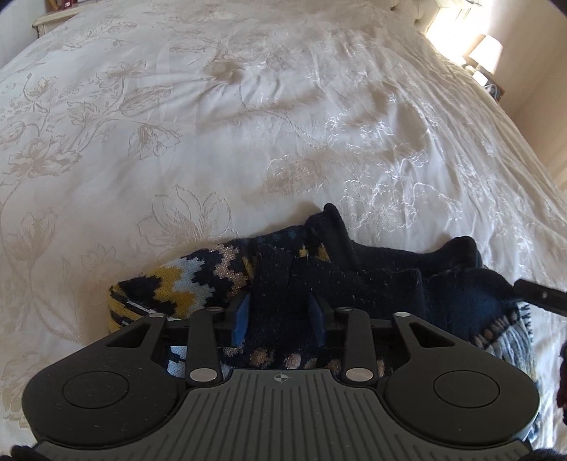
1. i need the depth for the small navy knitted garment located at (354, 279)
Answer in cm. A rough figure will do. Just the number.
16
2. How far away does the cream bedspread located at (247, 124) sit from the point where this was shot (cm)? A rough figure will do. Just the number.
23
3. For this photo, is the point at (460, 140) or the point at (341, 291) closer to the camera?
point at (341, 291)
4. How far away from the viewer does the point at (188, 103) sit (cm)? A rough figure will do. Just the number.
22
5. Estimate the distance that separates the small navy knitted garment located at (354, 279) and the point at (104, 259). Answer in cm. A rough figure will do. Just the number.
16
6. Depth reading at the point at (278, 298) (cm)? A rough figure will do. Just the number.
15
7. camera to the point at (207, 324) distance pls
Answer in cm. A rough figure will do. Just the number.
9
